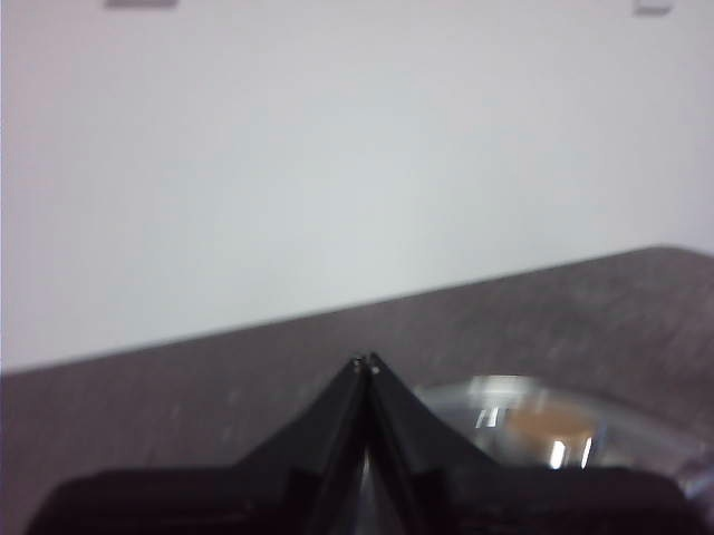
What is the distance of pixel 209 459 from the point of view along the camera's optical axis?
51.7 centimetres

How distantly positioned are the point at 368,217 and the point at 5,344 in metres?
0.55

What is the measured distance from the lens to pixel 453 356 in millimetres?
687

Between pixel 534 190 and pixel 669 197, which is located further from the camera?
pixel 669 197

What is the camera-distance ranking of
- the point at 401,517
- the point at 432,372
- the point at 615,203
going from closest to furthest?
the point at 401,517
the point at 432,372
the point at 615,203

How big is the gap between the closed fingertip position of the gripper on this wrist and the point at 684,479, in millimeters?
264

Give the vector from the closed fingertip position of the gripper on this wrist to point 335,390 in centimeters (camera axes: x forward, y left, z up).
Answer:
(-2.5, 0.6, 0.1)

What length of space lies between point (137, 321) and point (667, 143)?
103.9 centimetres

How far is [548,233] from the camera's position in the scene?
981 mm

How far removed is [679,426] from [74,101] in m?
0.80

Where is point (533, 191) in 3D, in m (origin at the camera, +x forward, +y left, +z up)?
(0.940, -0.312, 0.143)

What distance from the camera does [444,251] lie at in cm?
90.8

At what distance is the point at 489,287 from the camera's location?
91.6cm

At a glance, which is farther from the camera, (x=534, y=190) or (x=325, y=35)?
(x=534, y=190)

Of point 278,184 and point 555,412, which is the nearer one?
point 555,412

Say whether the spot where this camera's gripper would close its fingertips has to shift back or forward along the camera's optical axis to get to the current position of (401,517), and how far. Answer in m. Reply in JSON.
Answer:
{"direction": "back", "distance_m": 0.050}

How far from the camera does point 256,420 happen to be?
0.58 meters

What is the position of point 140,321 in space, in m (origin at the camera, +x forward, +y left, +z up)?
(0.753, 0.333, -0.079)

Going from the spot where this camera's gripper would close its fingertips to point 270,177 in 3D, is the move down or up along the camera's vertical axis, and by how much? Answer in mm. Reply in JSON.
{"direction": "up", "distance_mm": 163}

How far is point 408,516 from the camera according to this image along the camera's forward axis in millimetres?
76

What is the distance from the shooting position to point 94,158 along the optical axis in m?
0.68

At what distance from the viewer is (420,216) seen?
0.87m

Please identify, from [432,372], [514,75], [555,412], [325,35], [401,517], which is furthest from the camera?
[514,75]

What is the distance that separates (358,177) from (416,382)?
1.146 feet

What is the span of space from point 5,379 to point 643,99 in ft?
3.82

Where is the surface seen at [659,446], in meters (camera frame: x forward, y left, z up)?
(0.331, -0.192, -0.116)

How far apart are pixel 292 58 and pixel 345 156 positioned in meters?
0.16
